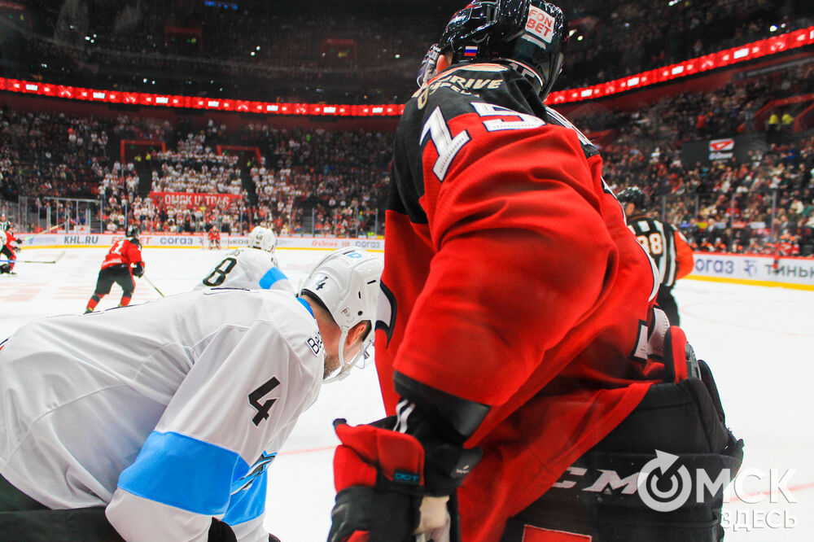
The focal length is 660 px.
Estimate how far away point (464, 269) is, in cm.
149.9
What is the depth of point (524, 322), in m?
1.486
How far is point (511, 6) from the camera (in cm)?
203.2
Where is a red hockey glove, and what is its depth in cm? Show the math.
Position in the image: (375, 484)
Endpoints: (375, 541), (377, 422)
Size in the image = sqrt((377 - 375)**2 + (541 - 422)**2) = 119 px
Real size ~ 27.9 cm
Depth = focal length * real size / size in the image = 660 * 27.9 / 119 = 154.7 cm
